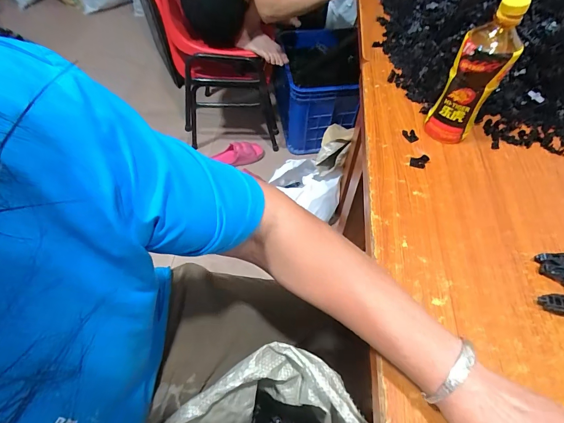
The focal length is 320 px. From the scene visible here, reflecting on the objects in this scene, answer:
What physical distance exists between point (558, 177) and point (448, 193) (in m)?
0.18

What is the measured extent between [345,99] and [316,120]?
147 mm

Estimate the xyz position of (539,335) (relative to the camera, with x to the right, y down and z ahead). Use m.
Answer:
(0.282, 0.136, 0.345)

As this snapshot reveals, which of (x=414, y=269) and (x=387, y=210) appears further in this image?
(x=387, y=210)

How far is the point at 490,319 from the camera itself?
0.35 meters

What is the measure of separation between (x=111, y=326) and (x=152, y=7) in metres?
1.52

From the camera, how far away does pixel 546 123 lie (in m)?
0.53

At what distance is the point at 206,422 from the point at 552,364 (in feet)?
1.34

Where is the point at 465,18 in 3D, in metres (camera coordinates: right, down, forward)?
(0.338, -0.357, 0.583)

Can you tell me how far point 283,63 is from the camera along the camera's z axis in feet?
3.38

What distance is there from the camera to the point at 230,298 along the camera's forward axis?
0.47 m

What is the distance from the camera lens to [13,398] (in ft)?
0.71

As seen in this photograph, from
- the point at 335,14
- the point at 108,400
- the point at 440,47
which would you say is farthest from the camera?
the point at 335,14

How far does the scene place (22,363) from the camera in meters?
0.21

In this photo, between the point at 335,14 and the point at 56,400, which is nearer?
the point at 56,400

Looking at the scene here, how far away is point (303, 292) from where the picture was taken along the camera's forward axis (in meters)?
0.31

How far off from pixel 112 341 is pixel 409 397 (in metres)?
0.28

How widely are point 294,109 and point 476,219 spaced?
0.89m

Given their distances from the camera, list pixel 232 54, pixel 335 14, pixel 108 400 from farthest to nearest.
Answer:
pixel 335 14 → pixel 232 54 → pixel 108 400

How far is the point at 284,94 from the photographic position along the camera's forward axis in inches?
50.69

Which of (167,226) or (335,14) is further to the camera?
(335,14)

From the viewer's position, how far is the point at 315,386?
1.376 feet

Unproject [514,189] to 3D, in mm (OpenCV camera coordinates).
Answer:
(340, -33, 461)
